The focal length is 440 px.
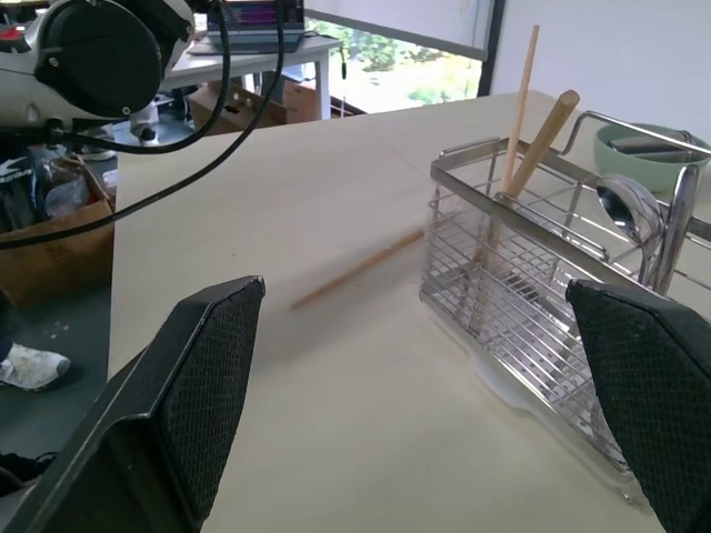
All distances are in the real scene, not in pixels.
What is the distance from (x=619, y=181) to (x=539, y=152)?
0.064 meters

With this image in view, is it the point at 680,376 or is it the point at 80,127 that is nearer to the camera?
the point at 680,376

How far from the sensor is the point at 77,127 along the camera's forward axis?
0.256 metres

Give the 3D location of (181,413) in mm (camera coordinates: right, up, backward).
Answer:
(-23, -21, -61)

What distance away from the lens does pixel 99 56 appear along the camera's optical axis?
23.5cm

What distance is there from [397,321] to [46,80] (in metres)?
0.285

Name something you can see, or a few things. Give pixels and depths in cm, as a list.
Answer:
- metal spoon (629, 210): 23.9 cm

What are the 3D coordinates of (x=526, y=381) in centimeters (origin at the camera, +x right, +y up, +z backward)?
(12.1, -8.0, -30.1)

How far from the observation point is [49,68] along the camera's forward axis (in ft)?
0.756

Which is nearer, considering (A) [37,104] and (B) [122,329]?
(A) [37,104]

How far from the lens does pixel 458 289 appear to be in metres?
0.346

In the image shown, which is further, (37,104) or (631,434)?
(37,104)

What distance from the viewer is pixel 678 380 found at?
2.57 inches

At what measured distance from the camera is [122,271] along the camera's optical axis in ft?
1.391

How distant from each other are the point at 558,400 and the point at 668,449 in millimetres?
240

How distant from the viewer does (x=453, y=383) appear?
31.8 cm

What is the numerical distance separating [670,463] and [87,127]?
0.304 meters

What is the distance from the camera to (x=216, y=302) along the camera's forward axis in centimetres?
7.8
